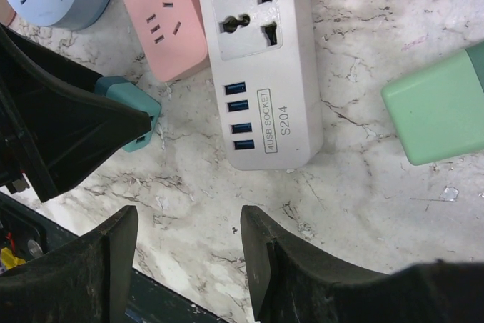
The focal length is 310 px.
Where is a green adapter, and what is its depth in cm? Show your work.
Position in the image: (445, 101)
Edges: (441, 61), (478, 150)
Apparent span = sqrt((478 - 441)^2 + (150 - 61)^2) = 96 px
True span: about 3.9 cm
Distance from the camera = focal length * true span / apparent span = 310 * 3.9 / 96 = 12.6 cm
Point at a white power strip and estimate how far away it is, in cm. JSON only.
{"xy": [259, 30], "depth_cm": 15.0}
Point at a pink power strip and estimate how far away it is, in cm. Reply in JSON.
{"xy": [167, 21], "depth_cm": 17.8}
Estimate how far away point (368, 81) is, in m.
0.16
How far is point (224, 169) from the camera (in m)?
0.22
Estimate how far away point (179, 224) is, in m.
0.26
